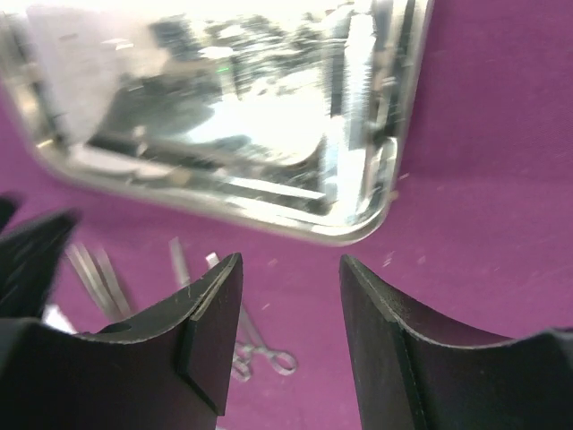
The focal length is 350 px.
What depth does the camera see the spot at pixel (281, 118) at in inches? 7.0 inches
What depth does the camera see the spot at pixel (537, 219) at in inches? 6.4 inches
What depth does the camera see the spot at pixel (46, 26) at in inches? 7.7 inches
